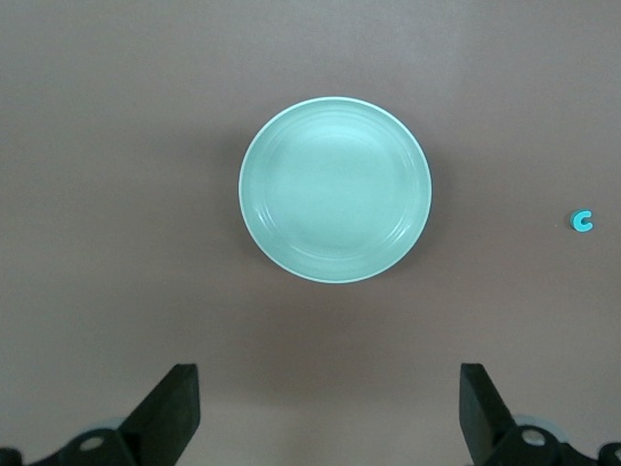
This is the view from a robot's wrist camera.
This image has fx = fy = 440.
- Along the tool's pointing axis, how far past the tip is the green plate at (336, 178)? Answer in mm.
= 312
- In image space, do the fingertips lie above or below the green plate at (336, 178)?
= below
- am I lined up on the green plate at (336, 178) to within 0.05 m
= no
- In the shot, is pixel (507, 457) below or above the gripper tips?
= below
